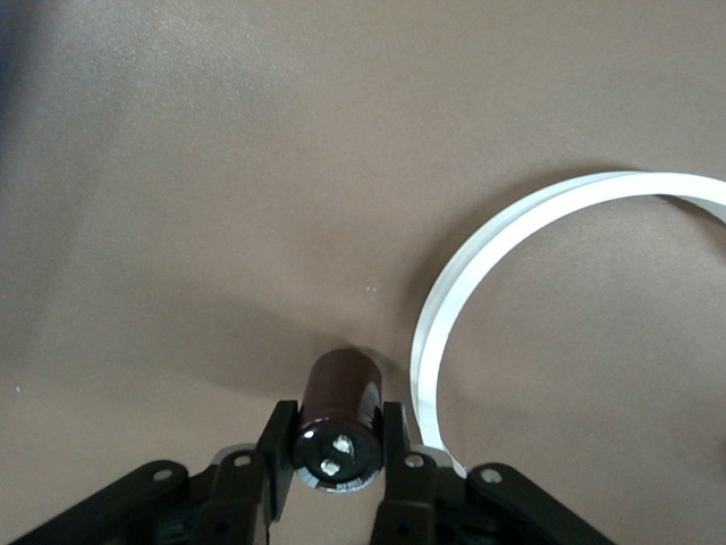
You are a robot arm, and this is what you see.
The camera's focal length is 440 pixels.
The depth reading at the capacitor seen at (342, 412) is 13.8cm.
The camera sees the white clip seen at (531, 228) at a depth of 14.3cm.
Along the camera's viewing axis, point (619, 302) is 17.7cm out.
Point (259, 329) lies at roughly 18.1cm from the camera.
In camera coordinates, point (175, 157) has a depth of 16.4cm.
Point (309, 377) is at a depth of 17.3cm.
